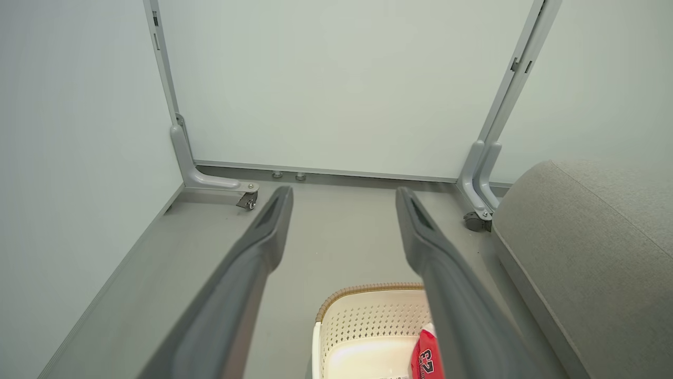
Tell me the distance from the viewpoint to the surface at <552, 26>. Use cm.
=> about 67.3 cm
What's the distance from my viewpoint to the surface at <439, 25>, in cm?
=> about 66.3 cm
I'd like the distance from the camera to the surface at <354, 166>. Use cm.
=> about 89.4 cm
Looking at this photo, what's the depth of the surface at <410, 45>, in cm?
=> about 68.8 cm
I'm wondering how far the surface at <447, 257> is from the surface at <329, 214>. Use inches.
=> about 29.9 in
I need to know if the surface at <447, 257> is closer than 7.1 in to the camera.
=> yep
